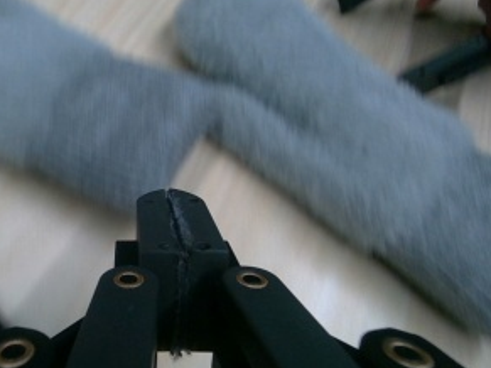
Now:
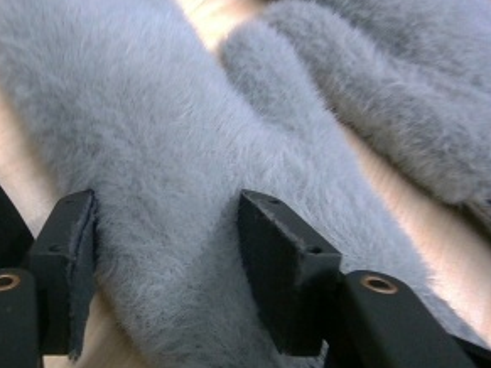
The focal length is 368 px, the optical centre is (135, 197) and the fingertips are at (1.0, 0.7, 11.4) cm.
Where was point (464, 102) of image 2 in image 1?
[358, 169]
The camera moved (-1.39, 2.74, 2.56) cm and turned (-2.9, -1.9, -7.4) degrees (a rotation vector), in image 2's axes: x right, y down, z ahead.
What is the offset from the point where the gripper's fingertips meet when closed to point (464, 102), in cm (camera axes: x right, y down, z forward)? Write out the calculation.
Match in image 1: (358, 169)
Lens distortion: small
Without the rotation = (358, 169) rotated by (2.9, 1.9, 7.4) degrees = (379, 180)
Disparity in x = 379 - 464 = -85 px
Pixels from centre = 379 - 135 = 244 px
Depth = (focal length × move right - pixels from centre × move ahead) / disparity = (368 × (-1.39) - 244 × 2.56) / (-85) = (-511.52 - 624.64) / (-85) = -1136.16 / (-85) = 13.4 cm
Right of the camera = (x - centre x) × depth / focal length = (464 - 135) × 13.4 / 368 = 12.0 cm
Down from the camera = (y - centre y) × depth / focal length = (102 - 197) × 13.4 / 368 = -3.5 cm
From the fingertips = (right, down, depth) - fingertips = (12.0, -3.5, 13.4) - (1.0, 0.7, 11.4) = (11.0, -4.2, 2.0) cm
Between the fingers? no
